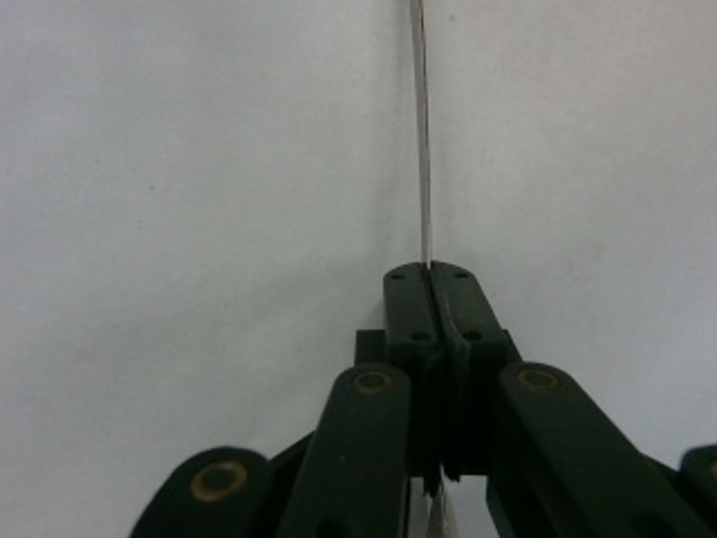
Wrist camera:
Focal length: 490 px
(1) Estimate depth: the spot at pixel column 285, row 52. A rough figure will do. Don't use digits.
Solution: Eleven centimetres
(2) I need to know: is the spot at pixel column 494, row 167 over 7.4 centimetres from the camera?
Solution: Yes
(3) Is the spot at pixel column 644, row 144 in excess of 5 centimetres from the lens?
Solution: Yes
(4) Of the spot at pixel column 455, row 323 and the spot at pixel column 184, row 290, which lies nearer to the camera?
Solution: The spot at pixel column 455, row 323
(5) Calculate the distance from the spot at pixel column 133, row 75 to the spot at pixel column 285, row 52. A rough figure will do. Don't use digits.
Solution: Three centimetres
